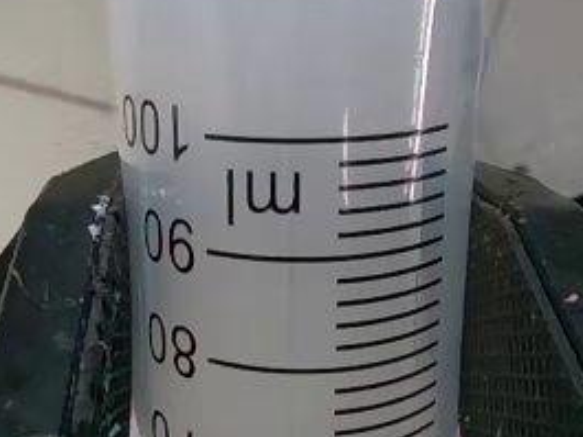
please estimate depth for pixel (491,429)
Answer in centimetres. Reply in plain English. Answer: Along the camera's viewing axis, pixel (491,429) is 8.4 centimeters out.
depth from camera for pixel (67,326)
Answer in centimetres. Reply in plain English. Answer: The depth of pixel (67,326) is 6.6 centimeters.
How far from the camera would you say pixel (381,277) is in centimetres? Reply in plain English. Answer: As far as I can tell, pixel (381,277) is 7.9 centimeters from the camera.
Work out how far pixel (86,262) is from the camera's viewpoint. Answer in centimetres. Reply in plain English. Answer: Pixel (86,262) appears at a camera distance of 7.2 centimeters.
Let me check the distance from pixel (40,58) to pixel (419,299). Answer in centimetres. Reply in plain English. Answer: Measured in 3D, the distance from pixel (40,58) to pixel (419,299) is 25.7 centimeters.
